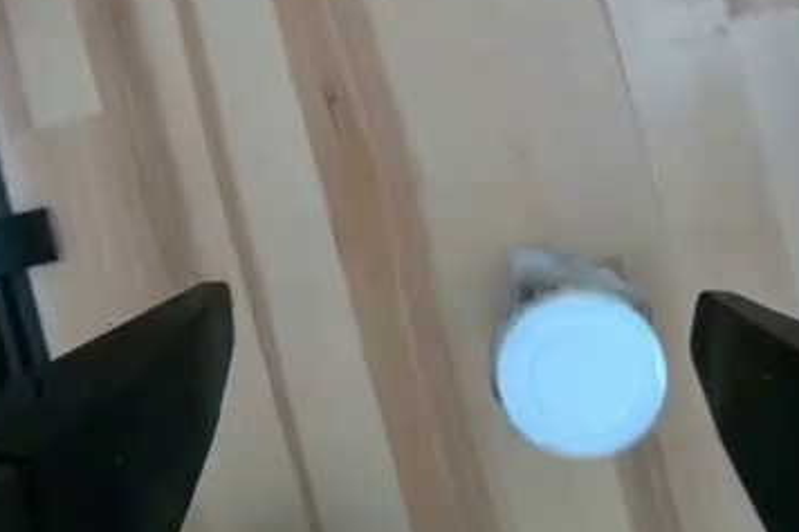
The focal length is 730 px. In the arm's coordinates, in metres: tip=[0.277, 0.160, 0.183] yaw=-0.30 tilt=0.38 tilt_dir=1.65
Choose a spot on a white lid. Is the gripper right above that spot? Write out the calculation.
White lid: pixel (580, 375)
Going straight down, the gripper lands at: (495, 237)
Error right in the picture ≈ 0.025 m
Error up in the picture ≈ -0.029 m
Picture right, in the arm's axes = (cos(yaw), sin(yaw)) = (cos(-0.30), sin(-0.30)) = (0.955, -0.296)
Picture up, in the arm's axes = (-sin(yaw), cos(yaw)) = (0.296, 0.955)
Move = error right × picture right + error up × picture up = 0.025 × (0.955, -0.296) + (-0.029) × (0.296, 0.955) = (0.015, -0.035) m
New position = tip + move = (0.277, 0.160) + (0.015, -0.035) = (0.292, 0.125) m
Length of the move = √(0.015² + (-0.035)²) = 0.038 m
Lined up (within 0.02 m)? 0.038 ≥ 0.02, so no
